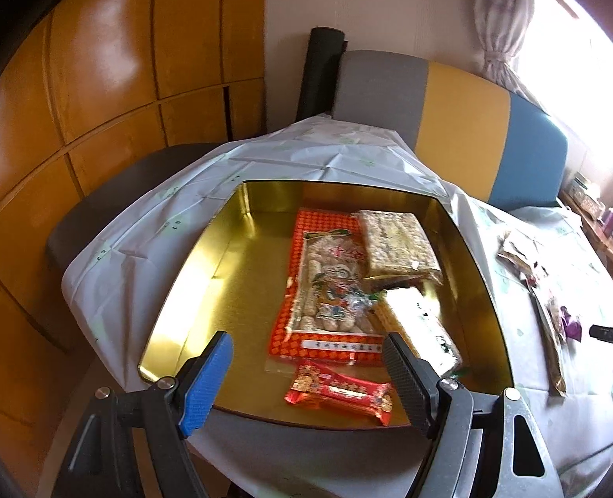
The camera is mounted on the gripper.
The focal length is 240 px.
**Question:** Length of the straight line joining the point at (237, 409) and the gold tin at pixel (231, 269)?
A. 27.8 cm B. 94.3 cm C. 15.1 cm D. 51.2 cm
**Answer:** C.

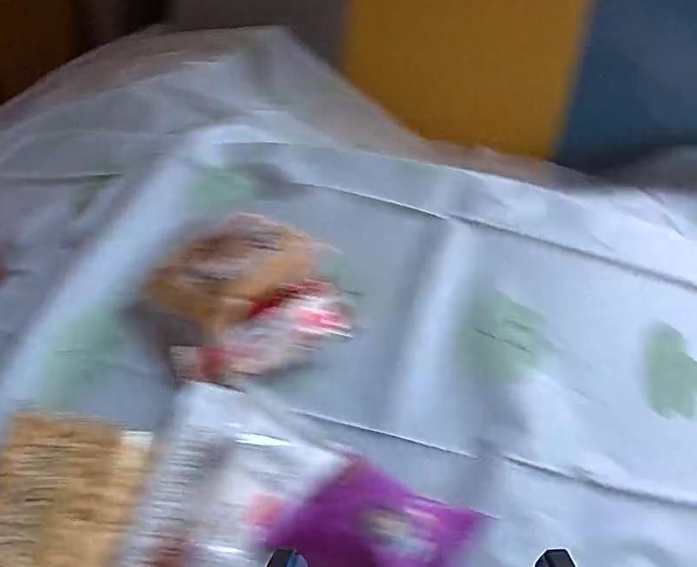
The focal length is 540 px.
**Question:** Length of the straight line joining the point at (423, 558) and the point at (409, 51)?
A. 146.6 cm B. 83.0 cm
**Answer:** B.

